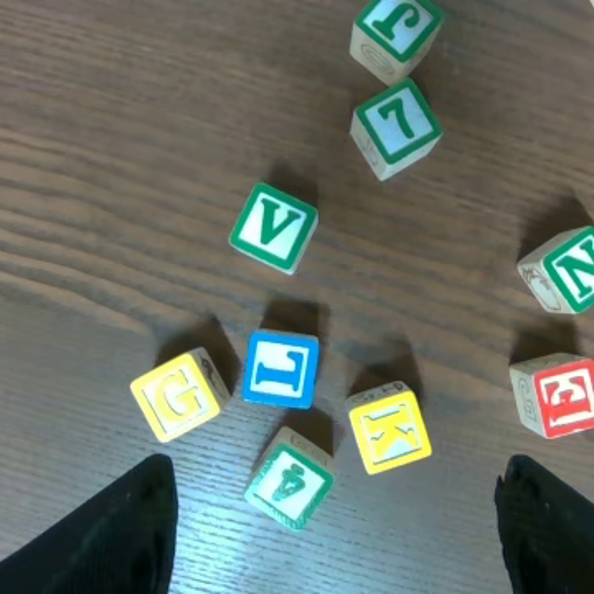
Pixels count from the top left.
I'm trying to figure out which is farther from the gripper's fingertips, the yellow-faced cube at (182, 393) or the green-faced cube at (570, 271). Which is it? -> the green-faced cube
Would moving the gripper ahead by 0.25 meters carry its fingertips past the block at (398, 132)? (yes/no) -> yes
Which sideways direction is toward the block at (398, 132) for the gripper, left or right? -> right
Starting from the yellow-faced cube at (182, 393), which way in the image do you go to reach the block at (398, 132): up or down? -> up
